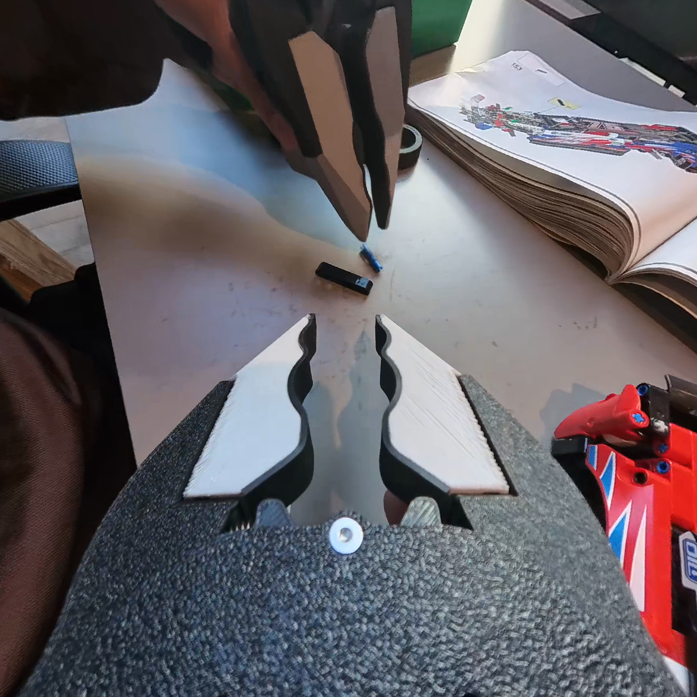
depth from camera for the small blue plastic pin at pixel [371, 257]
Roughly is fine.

20 centimetres or so.

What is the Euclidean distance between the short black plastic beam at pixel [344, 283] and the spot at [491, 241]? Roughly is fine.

About 12 centimetres apart.

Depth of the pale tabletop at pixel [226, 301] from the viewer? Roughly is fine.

Roughly 19 centimetres.

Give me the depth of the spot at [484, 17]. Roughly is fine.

That's 38 centimetres.

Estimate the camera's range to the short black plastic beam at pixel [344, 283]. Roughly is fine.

Roughly 20 centimetres.

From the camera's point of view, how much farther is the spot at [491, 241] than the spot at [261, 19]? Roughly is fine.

Roughly 11 centimetres.

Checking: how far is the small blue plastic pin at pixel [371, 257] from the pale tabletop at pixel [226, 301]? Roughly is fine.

They're about 10 centimetres apart.

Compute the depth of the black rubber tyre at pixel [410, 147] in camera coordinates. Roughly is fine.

The black rubber tyre at pixel [410, 147] sits about 24 centimetres away.

